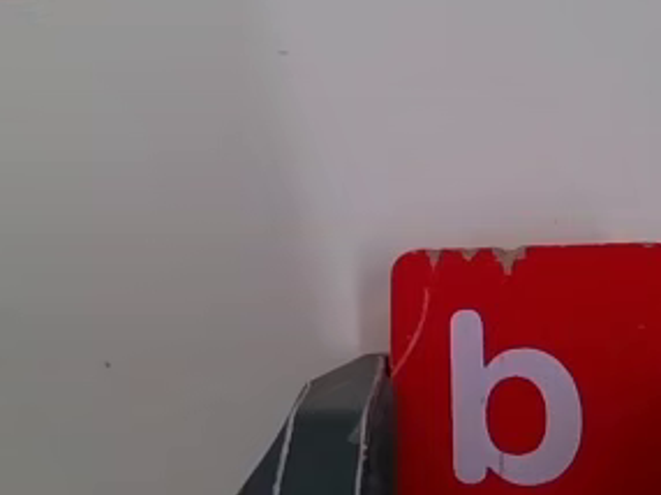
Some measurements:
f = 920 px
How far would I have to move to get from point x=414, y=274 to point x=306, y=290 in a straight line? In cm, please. Close to 2.3 cm.
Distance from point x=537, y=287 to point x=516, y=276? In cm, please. I get 0.3 cm.
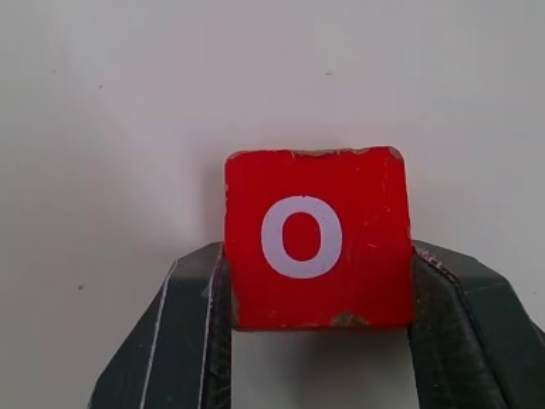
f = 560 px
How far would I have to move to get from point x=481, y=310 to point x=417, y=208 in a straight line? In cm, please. Close to 4.5 cm.
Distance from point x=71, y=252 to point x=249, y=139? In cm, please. I get 4.4 cm.
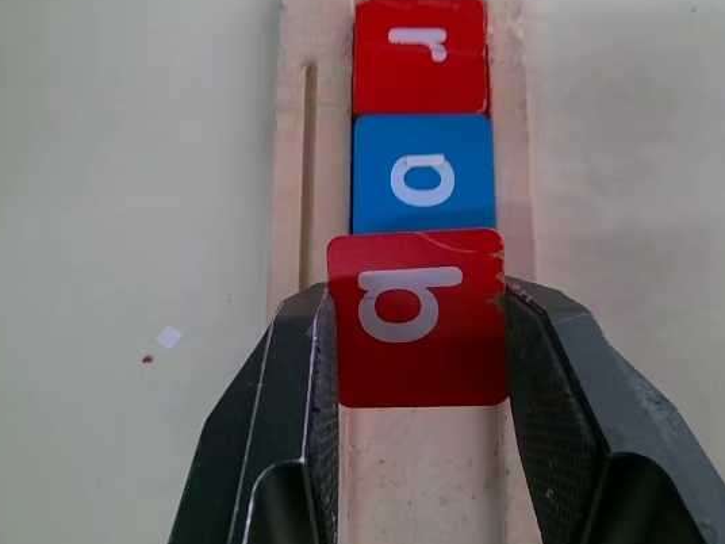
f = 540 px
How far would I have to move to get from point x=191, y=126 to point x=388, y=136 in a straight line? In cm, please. Close to 4.9 cm.
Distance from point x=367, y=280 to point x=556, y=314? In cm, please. I get 3.2 cm.
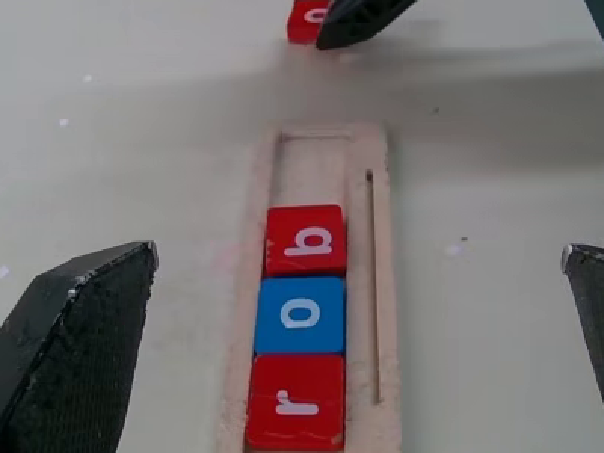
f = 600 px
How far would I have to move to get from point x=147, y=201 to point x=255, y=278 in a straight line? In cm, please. Close to 6.3 cm.
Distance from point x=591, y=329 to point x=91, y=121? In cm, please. I get 25.3 cm.
